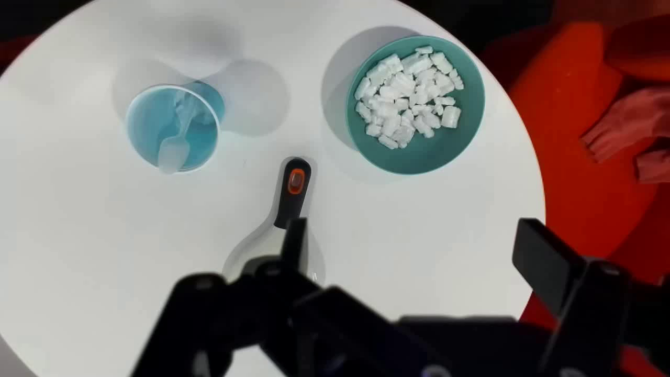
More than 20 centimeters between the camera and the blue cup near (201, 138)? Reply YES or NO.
YES
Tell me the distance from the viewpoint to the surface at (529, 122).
87.9 centimeters
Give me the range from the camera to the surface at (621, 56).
80.6 centimeters
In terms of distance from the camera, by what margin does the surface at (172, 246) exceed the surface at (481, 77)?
12.8 centimeters
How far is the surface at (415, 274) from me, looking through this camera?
64.8 centimeters
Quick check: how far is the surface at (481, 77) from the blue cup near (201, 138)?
36.1 centimeters
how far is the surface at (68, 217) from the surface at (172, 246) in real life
15.2 centimeters
